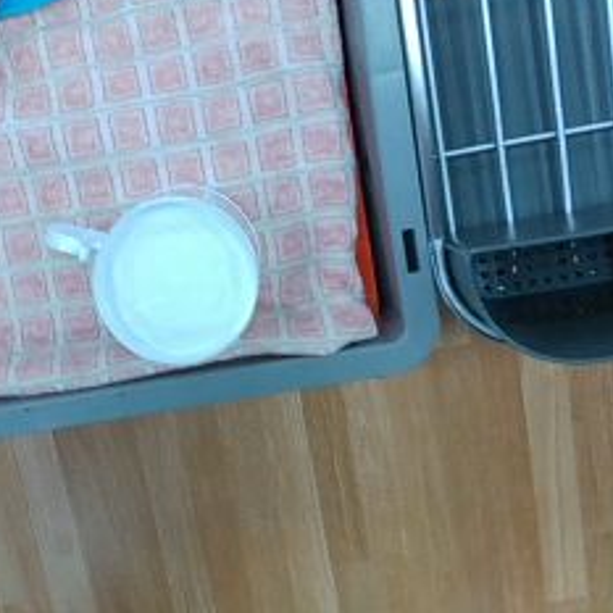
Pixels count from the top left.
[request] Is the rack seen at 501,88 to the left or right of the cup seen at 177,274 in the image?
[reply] Right
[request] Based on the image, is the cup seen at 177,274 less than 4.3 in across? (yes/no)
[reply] Yes
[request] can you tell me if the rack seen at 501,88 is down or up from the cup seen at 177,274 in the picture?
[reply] Up
